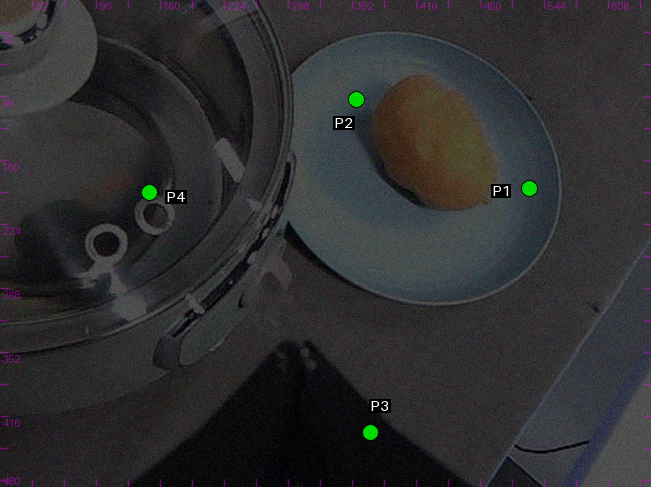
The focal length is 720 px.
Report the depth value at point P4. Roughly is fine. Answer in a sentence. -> By my estimate, point P4 is 40 cm from the camera.
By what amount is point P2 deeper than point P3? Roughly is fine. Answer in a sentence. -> How much farther point P2 is than point P3 from the camera: 41 cm.
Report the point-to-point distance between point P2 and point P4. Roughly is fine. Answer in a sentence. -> Measured in 3D, the distance from point P2 to point P4 is 17 cm.
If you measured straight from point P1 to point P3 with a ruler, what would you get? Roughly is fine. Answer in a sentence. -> A string stretched from point P1 to point P3 would measure 43 cm.
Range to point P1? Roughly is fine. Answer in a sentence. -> Looking through the camera, point P1 is about 50 cm away.
